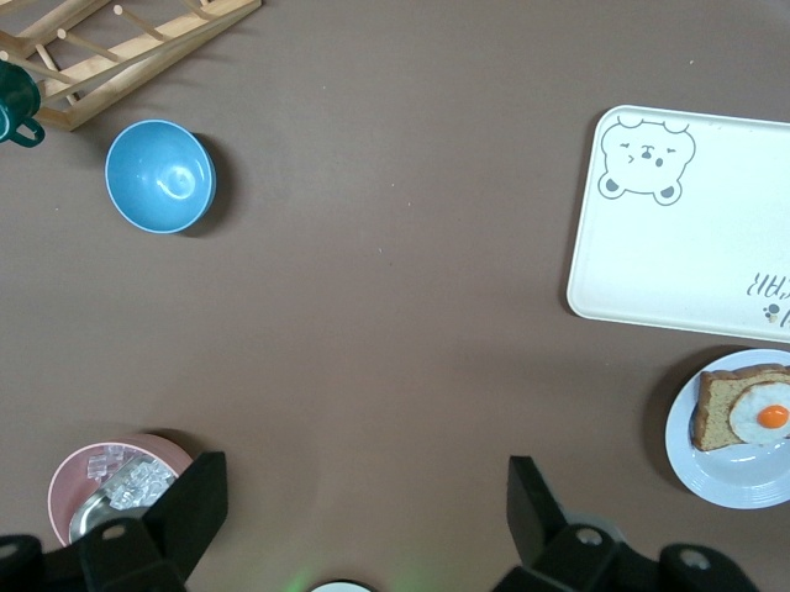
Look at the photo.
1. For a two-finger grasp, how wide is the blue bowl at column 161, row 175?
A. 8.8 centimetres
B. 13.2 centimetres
B. 13.2 centimetres
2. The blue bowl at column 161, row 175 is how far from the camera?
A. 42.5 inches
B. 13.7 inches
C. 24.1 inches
C. 24.1 inches
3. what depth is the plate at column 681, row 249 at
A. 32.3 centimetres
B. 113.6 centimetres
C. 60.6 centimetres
C. 60.6 centimetres
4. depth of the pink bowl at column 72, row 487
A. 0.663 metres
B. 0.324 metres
A. 0.663 metres
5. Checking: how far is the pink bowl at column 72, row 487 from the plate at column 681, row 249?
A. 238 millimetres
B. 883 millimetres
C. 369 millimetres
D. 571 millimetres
B. 883 millimetres
